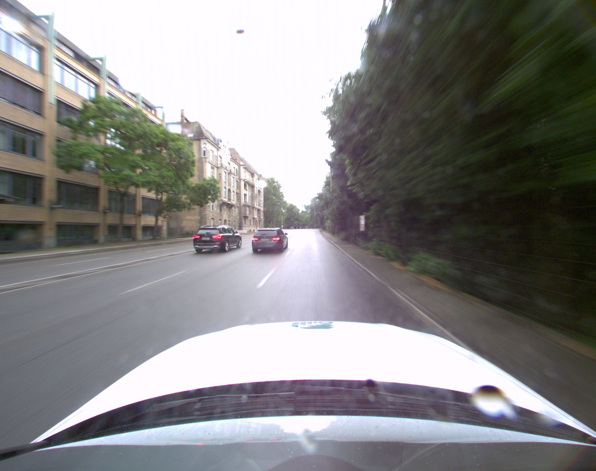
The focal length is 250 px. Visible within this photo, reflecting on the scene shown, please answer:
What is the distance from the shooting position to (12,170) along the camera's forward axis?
2225cm

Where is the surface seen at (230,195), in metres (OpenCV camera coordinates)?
(-15.20, -9.01, 58.58)

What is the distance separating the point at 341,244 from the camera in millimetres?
17824

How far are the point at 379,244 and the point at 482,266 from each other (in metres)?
5.49

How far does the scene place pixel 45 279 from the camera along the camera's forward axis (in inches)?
319

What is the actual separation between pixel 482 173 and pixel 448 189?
470mm

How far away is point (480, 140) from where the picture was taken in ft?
9.93

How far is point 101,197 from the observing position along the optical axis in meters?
30.7

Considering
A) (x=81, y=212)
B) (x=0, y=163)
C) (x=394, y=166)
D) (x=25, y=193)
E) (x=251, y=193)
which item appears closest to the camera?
(x=394, y=166)

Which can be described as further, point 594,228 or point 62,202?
point 62,202

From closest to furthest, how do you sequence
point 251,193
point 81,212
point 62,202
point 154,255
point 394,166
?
point 394,166 → point 154,255 → point 62,202 → point 81,212 → point 251,193

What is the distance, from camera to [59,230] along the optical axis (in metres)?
27.4

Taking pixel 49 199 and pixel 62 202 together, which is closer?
pixel 49 199

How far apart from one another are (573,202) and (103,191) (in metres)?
38.8

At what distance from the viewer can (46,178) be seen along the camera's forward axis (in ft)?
81.2

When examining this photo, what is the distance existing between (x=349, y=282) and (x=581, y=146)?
5.30 meters

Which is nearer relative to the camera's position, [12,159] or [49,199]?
[12,159]

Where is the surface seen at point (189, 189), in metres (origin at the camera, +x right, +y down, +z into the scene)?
(-14.48, -6.16, 34.81)

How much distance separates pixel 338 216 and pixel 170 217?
40.0 metres

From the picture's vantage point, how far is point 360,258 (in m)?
10.2

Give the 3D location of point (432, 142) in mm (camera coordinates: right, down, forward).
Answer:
(2189, -1488, 3957)

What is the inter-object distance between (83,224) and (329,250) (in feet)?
93.5

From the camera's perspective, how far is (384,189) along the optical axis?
257 inches
